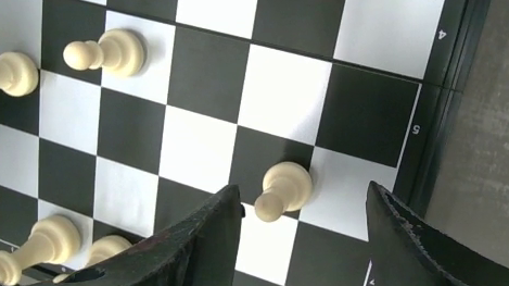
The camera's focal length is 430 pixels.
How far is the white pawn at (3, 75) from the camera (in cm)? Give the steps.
Actual size ≈ 1.7 cm
Opposite edges: (3, 53), (3, 89)
Size in the image = 89 - 53 = 36 px
Distance = focal length × actual size / size in the image = 430 × 1.7 / 36 = 20.3 cm
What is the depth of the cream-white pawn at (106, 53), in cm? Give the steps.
Actual size ≈ 3.3 cm
Opposite edges: (63, 53), (144, 53)
Size in the image = 144 - 63 = 81 px
Distance = focal length × actual size / size in the image = 430 × 3.3 / 81 = 17.5 cm
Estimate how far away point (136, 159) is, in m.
0.203
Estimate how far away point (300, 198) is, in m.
0.175
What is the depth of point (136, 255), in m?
0.086
